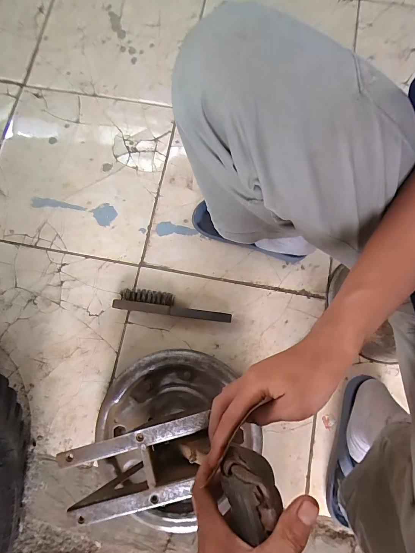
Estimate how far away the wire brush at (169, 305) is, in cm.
60.0
